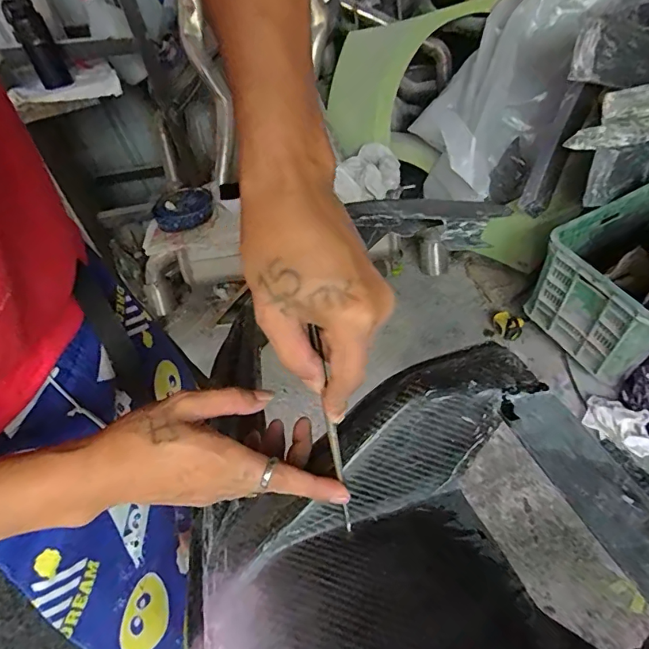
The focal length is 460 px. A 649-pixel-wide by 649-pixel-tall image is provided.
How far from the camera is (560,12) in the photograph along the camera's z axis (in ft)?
5.253

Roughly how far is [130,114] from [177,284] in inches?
40.19

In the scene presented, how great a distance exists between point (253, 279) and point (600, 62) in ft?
4.646

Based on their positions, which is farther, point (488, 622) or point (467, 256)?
point (467, 256)

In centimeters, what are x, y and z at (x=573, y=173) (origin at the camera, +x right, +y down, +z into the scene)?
(82.8, -50.2, 149.9)

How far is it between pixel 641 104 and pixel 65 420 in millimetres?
1436

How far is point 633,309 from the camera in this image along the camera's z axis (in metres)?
1.043

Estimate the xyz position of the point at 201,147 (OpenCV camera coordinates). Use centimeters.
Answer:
(-56.8, -82.0, 210.9)

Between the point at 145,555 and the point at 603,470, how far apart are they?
432 millimetres

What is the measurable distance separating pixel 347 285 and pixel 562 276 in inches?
45.91

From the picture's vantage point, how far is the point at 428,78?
199.8 centimetres

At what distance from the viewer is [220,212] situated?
159.3 cm

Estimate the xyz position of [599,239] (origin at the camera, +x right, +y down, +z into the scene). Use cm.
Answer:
(76.6, -23.7, 126.0)

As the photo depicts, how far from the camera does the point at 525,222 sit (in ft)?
5.305

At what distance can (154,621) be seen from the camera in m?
0.467

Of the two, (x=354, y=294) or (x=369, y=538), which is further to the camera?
(x=369, y=538)

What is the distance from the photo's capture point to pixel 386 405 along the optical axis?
324 millimetres

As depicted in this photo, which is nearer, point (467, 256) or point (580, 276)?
point (580, 276)

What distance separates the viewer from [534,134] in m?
1.653

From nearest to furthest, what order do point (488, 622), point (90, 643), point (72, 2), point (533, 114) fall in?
1. point (488, 622)
2. point (90, 643)
3. point (533, 114)
4. point (72, 2)

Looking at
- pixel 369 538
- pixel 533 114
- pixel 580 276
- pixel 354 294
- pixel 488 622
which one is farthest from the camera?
pixel 533 114

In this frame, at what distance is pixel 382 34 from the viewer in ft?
6.631

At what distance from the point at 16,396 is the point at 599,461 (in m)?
0.427
